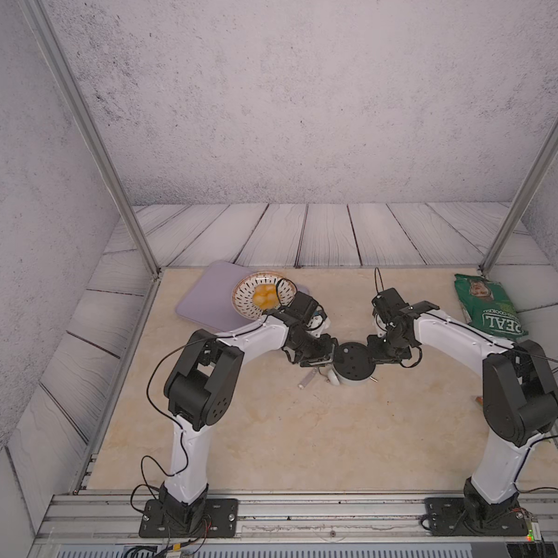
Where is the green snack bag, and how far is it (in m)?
(489, 308), 1.060 m
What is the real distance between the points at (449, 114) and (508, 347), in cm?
64.8
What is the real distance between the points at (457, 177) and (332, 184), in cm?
35.8
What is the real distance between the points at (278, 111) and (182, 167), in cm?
31.5
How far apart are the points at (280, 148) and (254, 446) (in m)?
0.775
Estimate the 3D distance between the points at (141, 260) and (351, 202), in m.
0.735
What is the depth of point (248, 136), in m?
0.927
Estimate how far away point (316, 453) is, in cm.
83.8
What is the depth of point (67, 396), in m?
0.811
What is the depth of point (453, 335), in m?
0.601
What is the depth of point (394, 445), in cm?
84.6
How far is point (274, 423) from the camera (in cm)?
88.7
